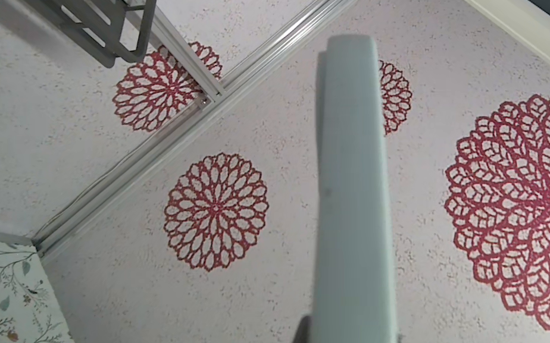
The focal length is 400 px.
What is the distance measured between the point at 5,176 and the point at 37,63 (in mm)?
214

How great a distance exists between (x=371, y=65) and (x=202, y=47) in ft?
2.360

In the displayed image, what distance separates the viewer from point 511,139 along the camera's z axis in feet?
2.226

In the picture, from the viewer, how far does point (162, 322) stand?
2.614 ft

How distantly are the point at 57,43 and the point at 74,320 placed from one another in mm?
482

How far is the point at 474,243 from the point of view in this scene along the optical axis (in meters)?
0.661

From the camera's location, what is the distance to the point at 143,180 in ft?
2.904

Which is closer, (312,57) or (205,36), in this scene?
(205,36)

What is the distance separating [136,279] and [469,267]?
0.599m

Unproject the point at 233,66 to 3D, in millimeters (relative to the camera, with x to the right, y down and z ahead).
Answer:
(-84, -209, 846)

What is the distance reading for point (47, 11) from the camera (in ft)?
1.487

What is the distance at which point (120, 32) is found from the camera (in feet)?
1.982

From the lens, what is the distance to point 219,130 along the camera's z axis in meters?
0.865

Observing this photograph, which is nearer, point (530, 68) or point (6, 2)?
point (6, 2)

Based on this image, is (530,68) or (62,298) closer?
(530,68)

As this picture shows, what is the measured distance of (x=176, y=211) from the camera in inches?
33.32

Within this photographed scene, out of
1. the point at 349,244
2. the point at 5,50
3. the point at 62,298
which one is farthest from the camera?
the point at 62,298

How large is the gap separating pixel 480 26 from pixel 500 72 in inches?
4.35

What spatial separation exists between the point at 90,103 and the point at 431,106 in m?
0.606

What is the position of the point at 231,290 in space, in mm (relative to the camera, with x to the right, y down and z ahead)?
(-70, 192, 774)

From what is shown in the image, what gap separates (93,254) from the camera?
87.2 cm

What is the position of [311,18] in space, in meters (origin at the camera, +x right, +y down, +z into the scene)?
(0.077, -0.316, 0.843)

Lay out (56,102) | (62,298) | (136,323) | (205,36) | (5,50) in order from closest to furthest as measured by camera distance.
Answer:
(5,50) < (56,102) < (205,36) < (136,323) < (62,298)
